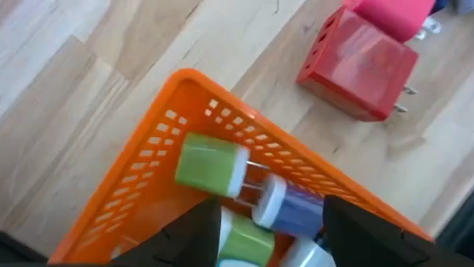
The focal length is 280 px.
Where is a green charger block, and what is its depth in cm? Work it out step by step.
Location: (211, 168)
Opposite edges: (180, 156), (244, 174)
Apparent size = √((244 − 180)² + (174 − 156)²) = 66 px
True size ≈ 3.6 cm
Depth = focal length × true size ÷ apparent size = 280 × 3.6 ÷ 66 = 15.3 cm
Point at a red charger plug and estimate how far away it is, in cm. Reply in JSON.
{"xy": [358, 67], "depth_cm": 15.4}
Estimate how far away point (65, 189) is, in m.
0.16
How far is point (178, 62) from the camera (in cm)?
16.2
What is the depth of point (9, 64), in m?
0.15
